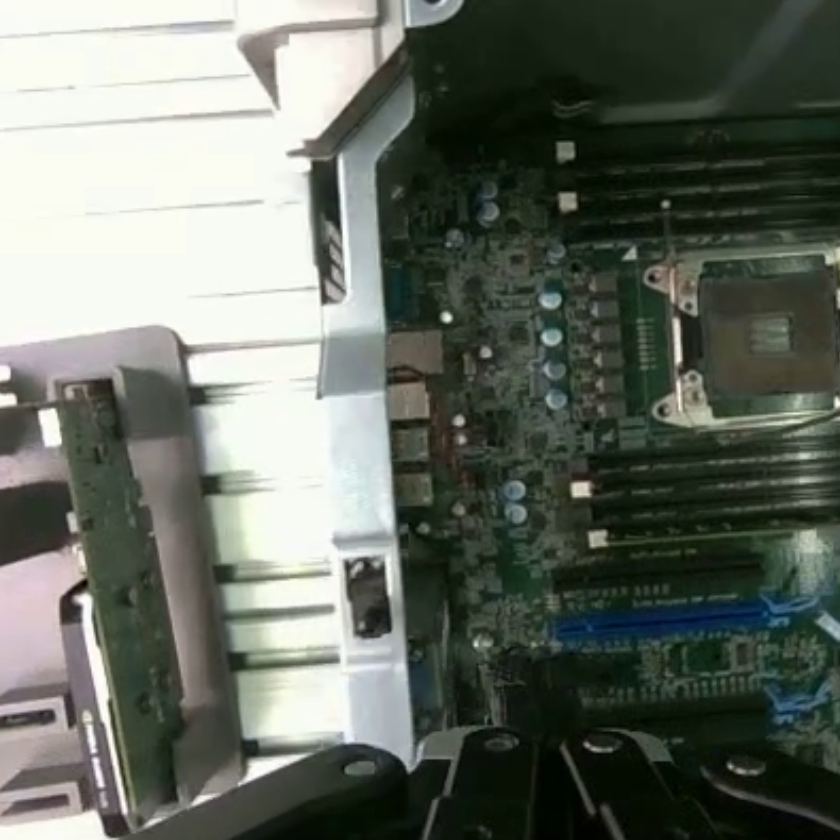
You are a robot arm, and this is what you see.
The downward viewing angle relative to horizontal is 87 degrees.
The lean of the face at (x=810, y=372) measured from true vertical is 88 degrees.
